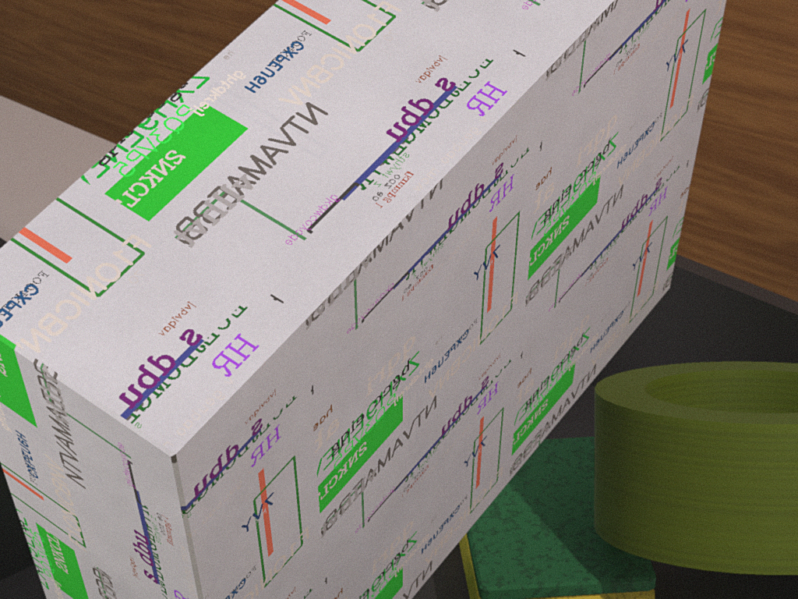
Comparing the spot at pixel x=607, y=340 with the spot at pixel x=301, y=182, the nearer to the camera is the spot at pixel x=301, y=182.
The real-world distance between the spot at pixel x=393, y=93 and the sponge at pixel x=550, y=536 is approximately two hundred seventy-four millimetres.
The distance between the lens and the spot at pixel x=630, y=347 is seven hundred sixty millimetres.
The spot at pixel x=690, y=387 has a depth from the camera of six hundred fifty millimetres.
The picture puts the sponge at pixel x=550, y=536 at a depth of six hundred thirty-eight millimetres.
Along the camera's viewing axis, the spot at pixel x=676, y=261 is seven hundred twenty-eight millimetres out.
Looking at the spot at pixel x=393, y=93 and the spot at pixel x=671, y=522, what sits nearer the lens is the spot at pixel x=393, y=93.
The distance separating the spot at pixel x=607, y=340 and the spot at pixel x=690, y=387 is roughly ninety-seven millimetres.
